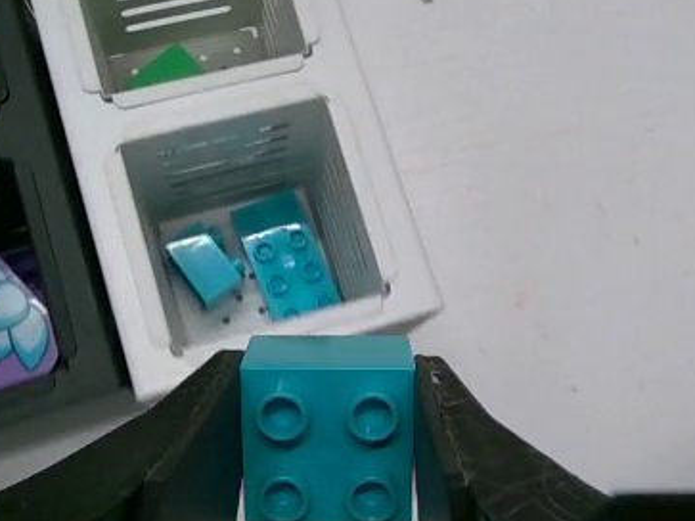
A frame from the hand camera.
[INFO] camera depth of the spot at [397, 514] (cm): 13.6
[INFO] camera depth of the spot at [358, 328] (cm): 25.4
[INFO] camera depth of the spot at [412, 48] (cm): 42.6
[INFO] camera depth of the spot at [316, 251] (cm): 34.3
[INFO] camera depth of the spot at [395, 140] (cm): 41.2
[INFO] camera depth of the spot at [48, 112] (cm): 26.3
